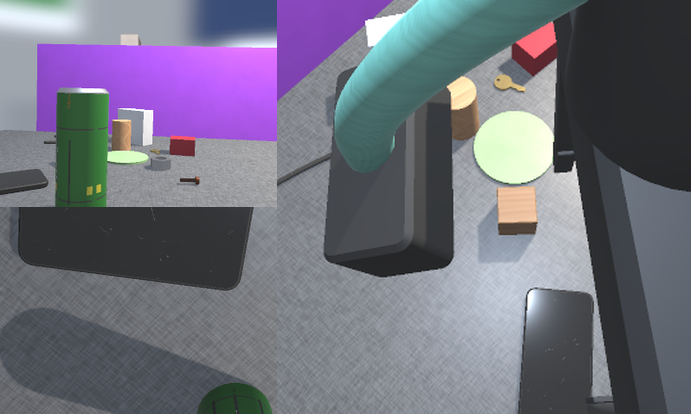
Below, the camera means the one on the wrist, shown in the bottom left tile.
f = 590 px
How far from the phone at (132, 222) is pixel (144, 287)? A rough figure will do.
Approximately 2 inches

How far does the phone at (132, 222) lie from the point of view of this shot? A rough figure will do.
Approximately 14 inches

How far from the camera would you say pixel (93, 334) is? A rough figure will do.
Approximately 16 inches

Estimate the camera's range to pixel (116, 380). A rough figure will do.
Approximately 16 inches

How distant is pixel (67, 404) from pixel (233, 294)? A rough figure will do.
Approximately 6 inches

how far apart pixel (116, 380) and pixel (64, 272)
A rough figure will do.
Approximately 3 inches

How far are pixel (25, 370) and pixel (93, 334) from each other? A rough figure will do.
Approximately 2 inches

